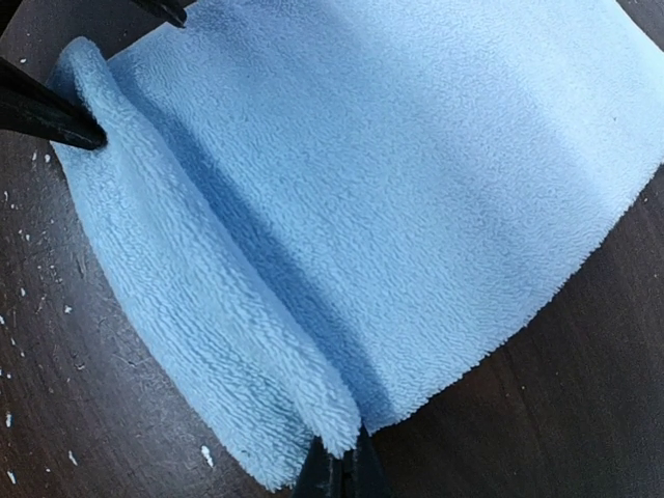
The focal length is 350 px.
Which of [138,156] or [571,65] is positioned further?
[571,65]

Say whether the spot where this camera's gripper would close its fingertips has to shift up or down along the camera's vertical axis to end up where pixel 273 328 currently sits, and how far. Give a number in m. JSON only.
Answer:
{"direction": "up", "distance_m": 0.033}

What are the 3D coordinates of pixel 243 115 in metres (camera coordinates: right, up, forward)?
(-0.033, 0.046, 0.115)

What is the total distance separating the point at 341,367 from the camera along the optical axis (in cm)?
10.4

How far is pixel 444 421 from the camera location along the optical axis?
108 millimetres

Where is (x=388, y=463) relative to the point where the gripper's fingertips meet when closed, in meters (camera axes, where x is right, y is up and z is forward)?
(0.016, -0.020, 0.013)

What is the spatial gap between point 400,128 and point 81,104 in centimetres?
12.2

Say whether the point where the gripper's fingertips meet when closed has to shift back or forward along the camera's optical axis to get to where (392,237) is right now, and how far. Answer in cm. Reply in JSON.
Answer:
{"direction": "forward", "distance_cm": 2.0}

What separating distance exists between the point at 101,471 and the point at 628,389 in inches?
8.93

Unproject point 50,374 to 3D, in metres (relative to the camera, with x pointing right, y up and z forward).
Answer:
(-0.116, -0.051, 0.103)

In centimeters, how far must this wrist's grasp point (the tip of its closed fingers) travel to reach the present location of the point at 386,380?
2.3

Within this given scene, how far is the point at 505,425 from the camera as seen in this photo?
108mm

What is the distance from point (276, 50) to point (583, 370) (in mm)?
175

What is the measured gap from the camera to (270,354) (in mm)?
89

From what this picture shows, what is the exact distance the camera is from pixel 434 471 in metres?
0.105

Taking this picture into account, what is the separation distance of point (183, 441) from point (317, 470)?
0.216 feet

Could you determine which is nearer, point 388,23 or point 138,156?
point 138,156

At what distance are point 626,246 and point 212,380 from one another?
0.175 metres

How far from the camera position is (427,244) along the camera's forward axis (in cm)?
11.2

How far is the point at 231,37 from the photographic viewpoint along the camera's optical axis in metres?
0.118

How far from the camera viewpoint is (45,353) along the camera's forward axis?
0.104m

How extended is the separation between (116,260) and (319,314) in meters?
0.070

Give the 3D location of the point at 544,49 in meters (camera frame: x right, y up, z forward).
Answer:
(0.094, 0.090, 0.124)

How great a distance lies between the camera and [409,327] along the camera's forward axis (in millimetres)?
108

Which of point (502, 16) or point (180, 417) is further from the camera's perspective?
point (502, 16)
